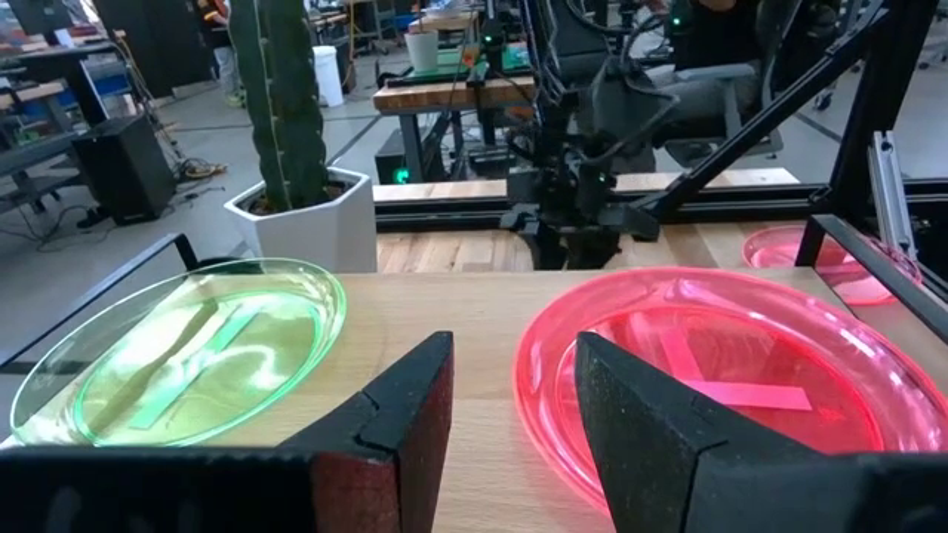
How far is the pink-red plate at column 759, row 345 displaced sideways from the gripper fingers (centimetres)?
12.4 centimetres right
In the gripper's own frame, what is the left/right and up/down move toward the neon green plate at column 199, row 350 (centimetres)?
16.9 centimetres left and 8.0 centimetres down
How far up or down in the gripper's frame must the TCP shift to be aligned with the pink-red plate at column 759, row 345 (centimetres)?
5.6 centimetres down
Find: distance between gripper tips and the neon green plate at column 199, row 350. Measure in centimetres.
23.6 centimetres
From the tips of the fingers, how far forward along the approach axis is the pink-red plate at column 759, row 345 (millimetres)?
105 millimetres
